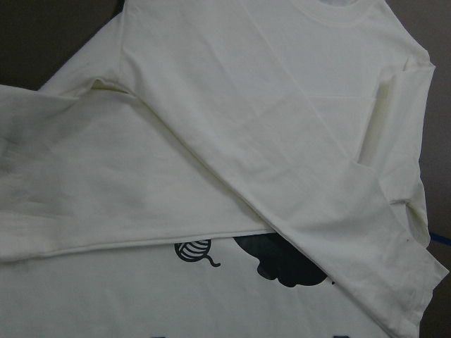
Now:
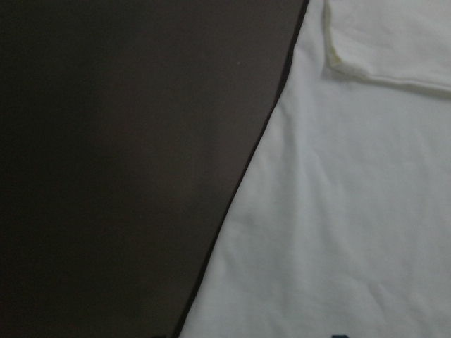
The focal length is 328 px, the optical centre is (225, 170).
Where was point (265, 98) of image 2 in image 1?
out of view
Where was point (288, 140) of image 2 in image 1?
out of view
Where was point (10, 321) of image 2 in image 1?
out of view
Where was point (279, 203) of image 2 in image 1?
out of view
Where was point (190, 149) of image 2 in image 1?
out of view
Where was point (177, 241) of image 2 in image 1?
out of view
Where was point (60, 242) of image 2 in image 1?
out of view
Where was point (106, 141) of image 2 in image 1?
out of view
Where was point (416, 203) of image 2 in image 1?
out of view
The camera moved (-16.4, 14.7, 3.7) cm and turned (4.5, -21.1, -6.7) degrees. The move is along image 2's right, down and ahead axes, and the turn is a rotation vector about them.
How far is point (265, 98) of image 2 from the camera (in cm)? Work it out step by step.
Same point in image 1: out of view, so can't triangulate
Depth by eye ≈ 19.8 cm
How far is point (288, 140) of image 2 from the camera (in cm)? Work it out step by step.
Same point in image 1: out of view, so can't triangulate
Depth by eye ≈ 19.5 cm
